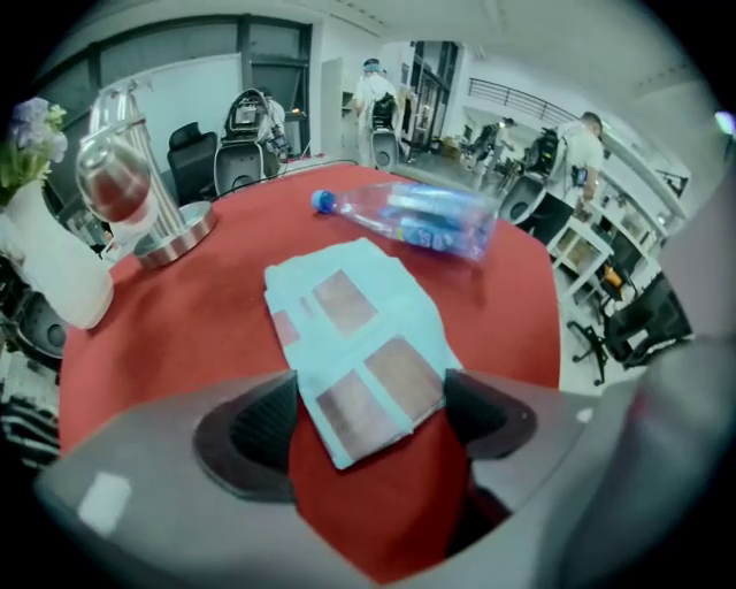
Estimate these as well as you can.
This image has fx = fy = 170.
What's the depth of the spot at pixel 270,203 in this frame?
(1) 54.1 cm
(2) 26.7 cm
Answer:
2
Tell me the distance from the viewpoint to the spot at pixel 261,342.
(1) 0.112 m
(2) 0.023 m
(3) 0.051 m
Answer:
1
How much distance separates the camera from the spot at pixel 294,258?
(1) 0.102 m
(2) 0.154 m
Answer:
2
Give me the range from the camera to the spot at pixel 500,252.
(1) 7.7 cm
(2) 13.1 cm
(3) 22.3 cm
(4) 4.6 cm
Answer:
3
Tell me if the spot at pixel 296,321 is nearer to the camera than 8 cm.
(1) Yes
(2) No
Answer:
2
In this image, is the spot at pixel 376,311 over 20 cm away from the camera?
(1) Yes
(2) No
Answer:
2
